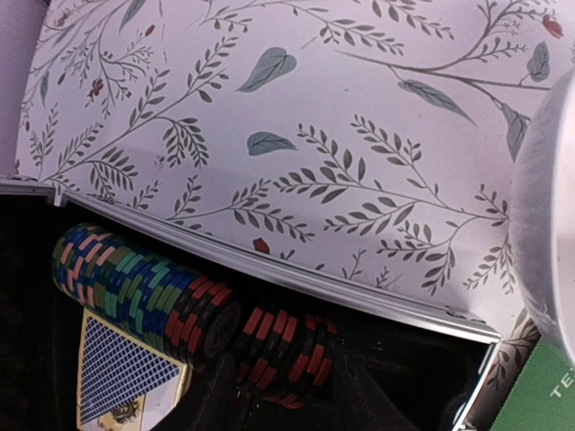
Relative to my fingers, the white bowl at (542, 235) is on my right.
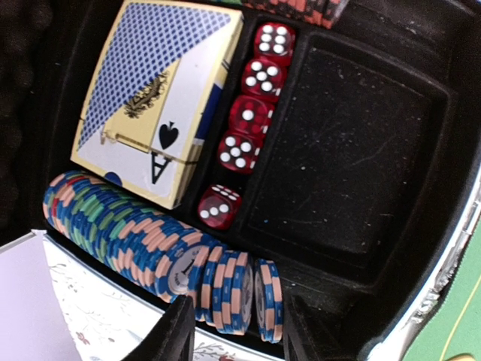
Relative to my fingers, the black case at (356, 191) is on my right.
